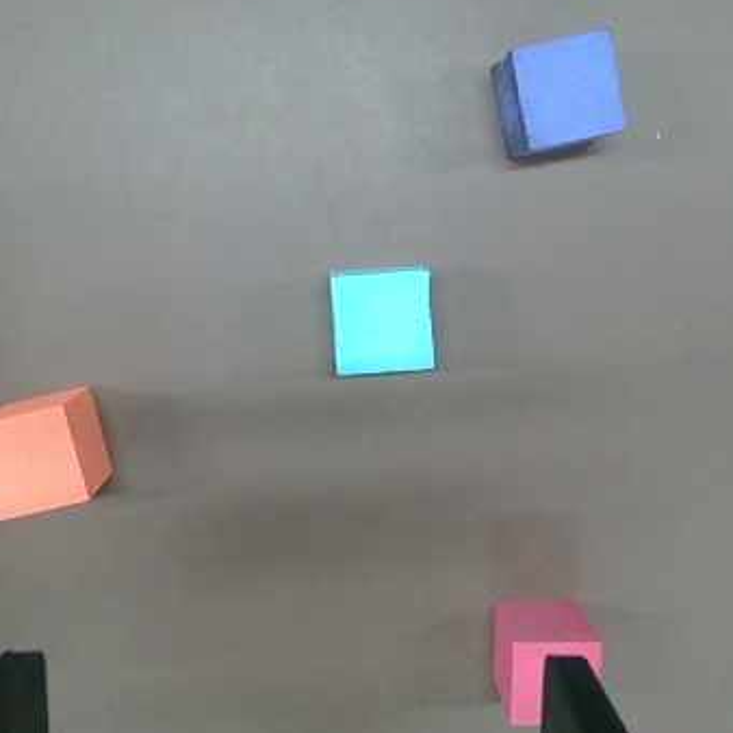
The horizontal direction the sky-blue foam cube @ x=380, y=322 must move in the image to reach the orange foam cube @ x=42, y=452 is left.
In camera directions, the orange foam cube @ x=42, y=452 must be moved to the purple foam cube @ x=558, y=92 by 31 centimetres to the right, 21 centimetres up and 2 centimetres back.
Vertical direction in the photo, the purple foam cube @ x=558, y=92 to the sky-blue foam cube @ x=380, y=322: down.
